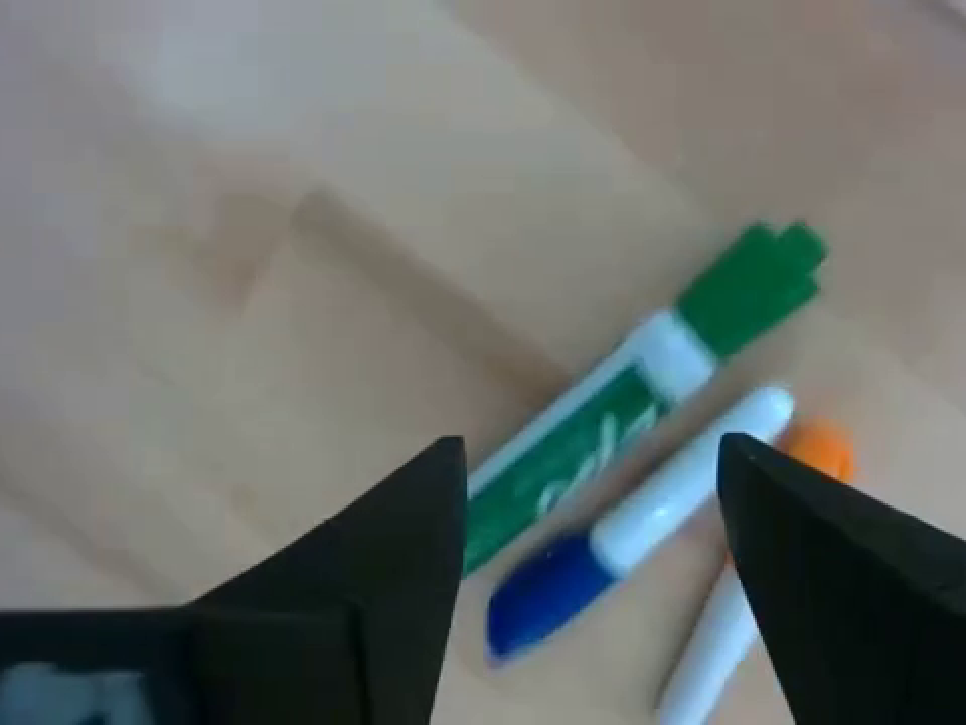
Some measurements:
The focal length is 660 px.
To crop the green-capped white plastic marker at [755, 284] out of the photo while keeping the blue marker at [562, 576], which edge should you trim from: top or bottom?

top

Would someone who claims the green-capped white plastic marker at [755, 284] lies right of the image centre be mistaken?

no

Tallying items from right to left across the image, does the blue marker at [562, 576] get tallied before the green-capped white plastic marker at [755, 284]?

no

